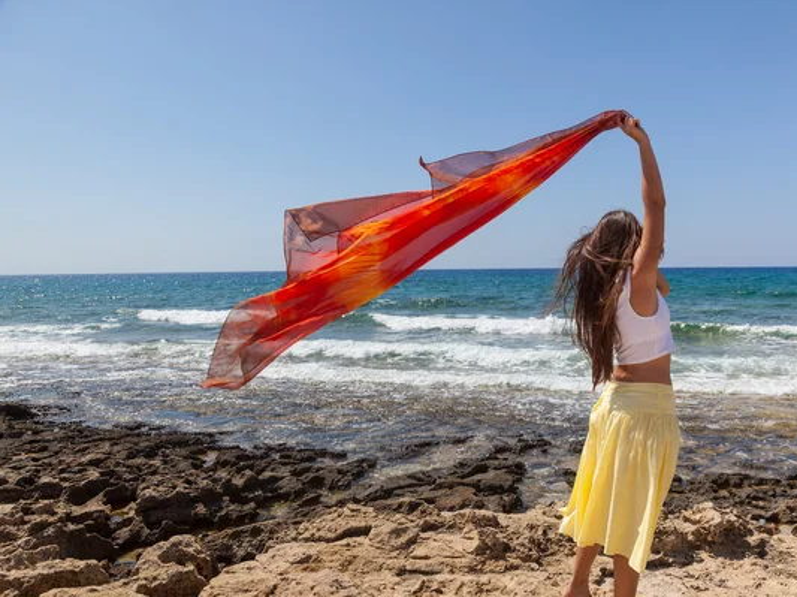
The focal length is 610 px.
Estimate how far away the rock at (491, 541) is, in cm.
398.8
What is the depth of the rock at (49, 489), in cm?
528.5
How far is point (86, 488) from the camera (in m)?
5.270
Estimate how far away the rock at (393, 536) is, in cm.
425.4
